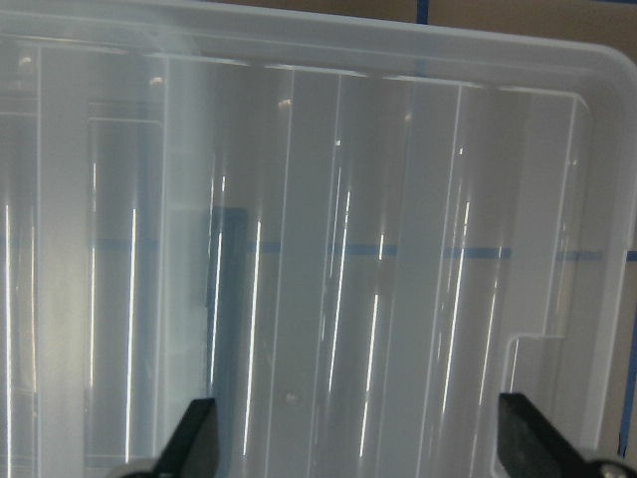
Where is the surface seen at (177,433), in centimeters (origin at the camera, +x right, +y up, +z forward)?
(-4.0, -5.4, 12.4)

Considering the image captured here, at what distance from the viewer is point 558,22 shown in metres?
0.428

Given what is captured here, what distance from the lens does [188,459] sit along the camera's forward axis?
11.7 cm

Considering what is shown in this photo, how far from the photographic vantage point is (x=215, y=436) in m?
0.148

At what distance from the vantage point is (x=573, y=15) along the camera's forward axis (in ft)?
1.406

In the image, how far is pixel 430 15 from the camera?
41.9 centimetres

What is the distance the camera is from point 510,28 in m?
0.427

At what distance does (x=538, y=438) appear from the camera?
0.413ft

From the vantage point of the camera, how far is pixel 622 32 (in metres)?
0.432

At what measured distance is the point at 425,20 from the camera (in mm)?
418
